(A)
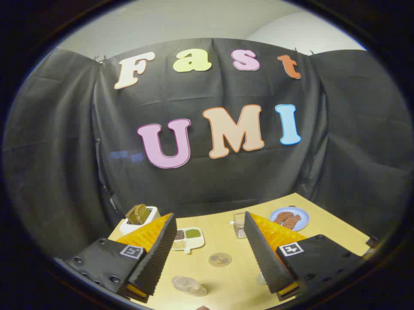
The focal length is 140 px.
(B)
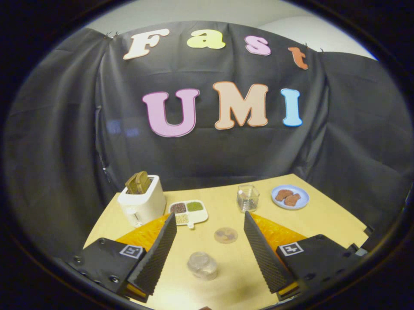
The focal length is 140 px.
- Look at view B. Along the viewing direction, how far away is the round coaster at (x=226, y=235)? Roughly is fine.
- approx. 41 cm
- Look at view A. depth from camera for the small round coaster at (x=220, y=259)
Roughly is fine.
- approx. 37 cm
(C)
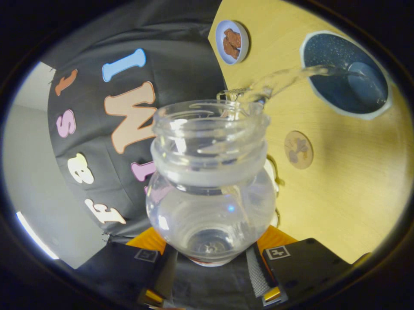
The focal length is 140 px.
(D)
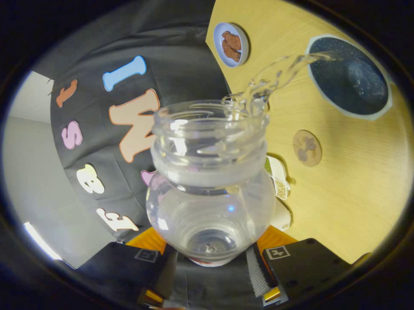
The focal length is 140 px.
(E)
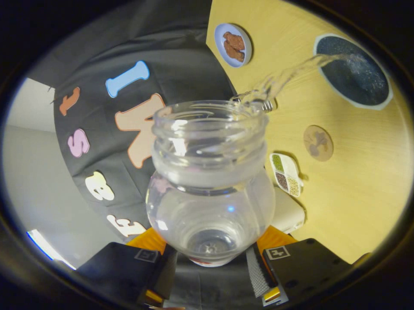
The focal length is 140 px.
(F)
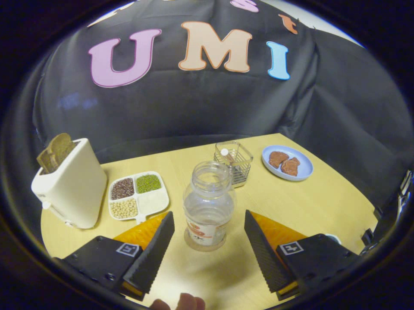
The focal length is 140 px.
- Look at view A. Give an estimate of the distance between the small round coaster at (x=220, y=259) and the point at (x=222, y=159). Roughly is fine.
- approx. 59 cm
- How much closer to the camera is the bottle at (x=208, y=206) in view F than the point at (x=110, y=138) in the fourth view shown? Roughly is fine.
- 53 cm
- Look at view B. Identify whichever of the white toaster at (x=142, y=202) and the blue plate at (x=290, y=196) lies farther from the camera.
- the blue plate
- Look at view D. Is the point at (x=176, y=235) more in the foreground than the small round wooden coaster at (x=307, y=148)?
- yes
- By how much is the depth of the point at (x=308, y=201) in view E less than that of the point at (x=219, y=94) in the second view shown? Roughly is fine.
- 40 cm
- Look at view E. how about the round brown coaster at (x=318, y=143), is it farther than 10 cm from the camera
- yes
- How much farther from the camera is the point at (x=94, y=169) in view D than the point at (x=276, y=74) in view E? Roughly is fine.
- 45 cm
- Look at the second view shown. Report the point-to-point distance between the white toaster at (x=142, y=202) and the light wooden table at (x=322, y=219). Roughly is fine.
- approx. 70 cm
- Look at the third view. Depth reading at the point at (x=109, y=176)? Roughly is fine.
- approx. 71 cm
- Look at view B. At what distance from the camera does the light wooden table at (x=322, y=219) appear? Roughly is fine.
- approx. 38 cm
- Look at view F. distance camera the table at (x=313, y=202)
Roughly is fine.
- approx. 30 cm
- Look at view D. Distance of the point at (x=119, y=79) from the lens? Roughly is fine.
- approx. 59 cm
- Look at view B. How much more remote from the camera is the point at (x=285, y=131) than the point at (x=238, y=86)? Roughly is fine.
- approx. 13 cm
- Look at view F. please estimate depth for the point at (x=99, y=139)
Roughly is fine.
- approx. 47 cm
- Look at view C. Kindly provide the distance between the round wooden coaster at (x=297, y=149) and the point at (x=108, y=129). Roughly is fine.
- approx. 84 cm
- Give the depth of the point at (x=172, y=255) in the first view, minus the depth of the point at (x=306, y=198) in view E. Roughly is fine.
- 7 cm
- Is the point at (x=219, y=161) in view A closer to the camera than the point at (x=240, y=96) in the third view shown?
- no
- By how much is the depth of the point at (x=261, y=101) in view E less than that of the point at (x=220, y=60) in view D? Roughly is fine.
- 12 cm
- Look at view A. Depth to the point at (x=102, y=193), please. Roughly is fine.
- approx. 71 cm
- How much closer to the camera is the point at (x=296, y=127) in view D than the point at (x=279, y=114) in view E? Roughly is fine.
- 8 cm
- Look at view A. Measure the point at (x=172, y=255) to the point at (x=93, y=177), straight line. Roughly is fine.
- approx. 70 cm
